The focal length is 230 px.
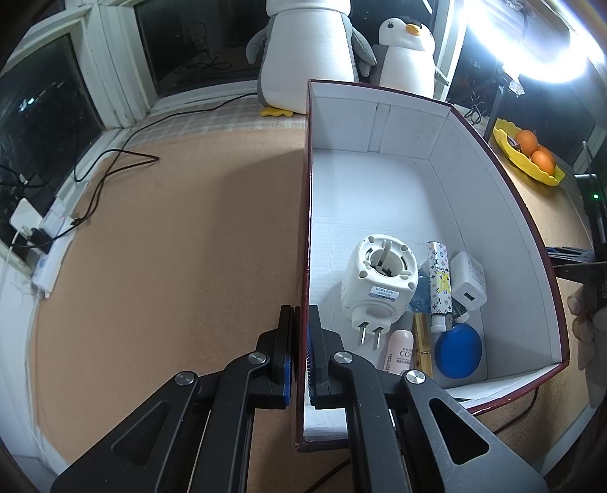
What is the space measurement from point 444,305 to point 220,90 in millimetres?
561

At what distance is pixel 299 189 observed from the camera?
262 millimetres

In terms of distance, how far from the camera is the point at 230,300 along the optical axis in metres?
0.20

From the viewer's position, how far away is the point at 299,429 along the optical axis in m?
0.07

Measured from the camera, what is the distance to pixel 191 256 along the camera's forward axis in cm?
21.9

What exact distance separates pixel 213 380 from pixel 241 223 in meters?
0.19

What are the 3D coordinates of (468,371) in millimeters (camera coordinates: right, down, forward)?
(146, 103, 143)

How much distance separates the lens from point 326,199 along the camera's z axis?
251mm

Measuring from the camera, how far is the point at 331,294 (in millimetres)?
198

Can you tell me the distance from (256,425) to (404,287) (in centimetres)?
15.3

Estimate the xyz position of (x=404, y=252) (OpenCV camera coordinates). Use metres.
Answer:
(0.081, 0.000, 0.167)

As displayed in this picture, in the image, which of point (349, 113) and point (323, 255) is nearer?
point (323, 255)

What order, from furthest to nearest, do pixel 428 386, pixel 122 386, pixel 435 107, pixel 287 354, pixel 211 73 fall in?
pixel 211 73
pixel 435 107
pixel 122 386
pixel 287 354
pixel 428 386

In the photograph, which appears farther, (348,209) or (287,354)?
(348,209)

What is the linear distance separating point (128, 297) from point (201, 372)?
116mm

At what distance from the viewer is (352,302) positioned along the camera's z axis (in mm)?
160

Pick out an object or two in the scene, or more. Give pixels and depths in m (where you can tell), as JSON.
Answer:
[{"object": "patterned tube", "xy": [440, 284], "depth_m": 0.171}, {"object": "pale bottle", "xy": [400, 353], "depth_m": 0.156}, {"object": "white charger", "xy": [470, 284], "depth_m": 0.159}, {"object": "blue disc", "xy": [458, 351], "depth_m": 0.153}, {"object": "power strip", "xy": [47, 268]}, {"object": "dark red box", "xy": [379, 125], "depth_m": 0.260}]

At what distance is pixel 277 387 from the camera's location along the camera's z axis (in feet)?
0.23
